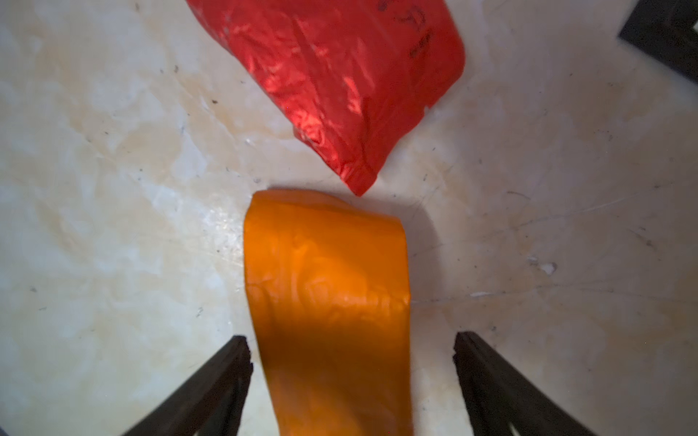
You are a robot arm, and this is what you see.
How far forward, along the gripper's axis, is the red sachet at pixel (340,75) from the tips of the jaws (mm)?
Only counting the approach direction, the red sachet at pixel (340,75) is forward of the fingertip plane by 19 millimetres.

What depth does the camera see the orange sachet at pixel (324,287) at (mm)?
The z-distance from the camera to the orange sachet at pixel (324,287) is 81 millimetres.

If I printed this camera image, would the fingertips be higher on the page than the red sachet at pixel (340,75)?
No.

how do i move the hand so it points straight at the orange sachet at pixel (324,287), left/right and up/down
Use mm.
The alignment correction needed for the orange sachet at pixel (324,287) in the gripper frame is 9 millimetres left and 32 millimetres up.

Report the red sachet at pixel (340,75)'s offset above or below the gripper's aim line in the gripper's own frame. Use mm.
Relative to where the jaws point in the wrist view, the red sachet at pixel (340,75) is 90 millimetres up.

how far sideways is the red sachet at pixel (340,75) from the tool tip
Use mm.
I need to move sideways to line up with the red sachet at pixel (340,75), and the move is 4 millimetres left.

